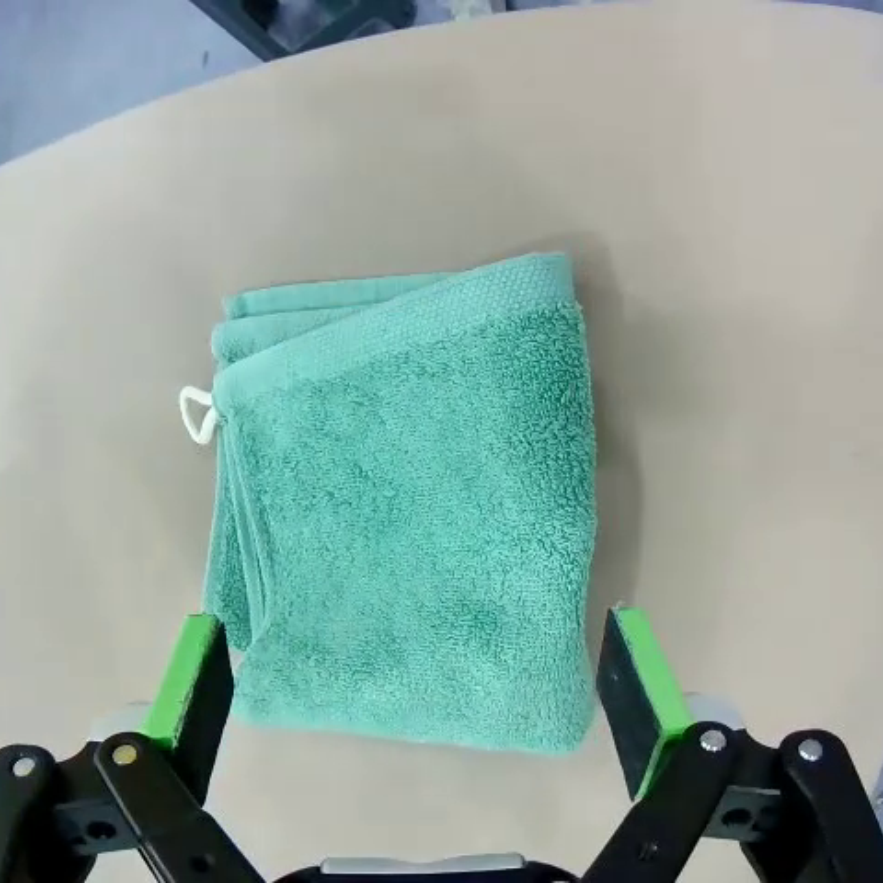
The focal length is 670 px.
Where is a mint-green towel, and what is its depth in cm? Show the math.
Location: (407, 516)
Opposite edges: (395, 736), (408, 276)
Span in the image = sqrt((408 - 395)^2 + (736 - 276)^2) = 460 px
Real span ≈ 18.8 cm
Depth = focal length * real span / span in the image = 670 * 18.8 / 460 = 27.4 cm
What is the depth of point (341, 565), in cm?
27.8
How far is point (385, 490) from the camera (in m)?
0.26
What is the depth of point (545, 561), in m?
0.22
